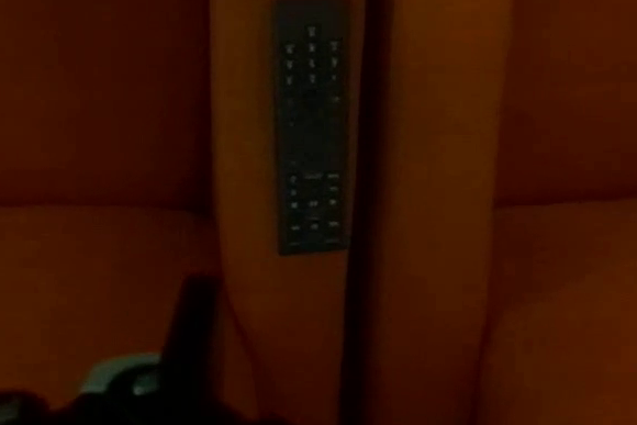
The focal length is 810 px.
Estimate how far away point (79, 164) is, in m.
0.70
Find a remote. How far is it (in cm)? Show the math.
Location: (313, 123)
Edge pixels: (274, 121), (349, 120)
Apparent size = √((349 - 274)² + (121 - 120)²) = 75 px
Actual size ≈ 4.7 cm
Distance = focal length × actual size / apparent size = 810 × 4.7 / 75 = 50.8 cm
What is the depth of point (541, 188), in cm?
77.0
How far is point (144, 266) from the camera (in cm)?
60.8
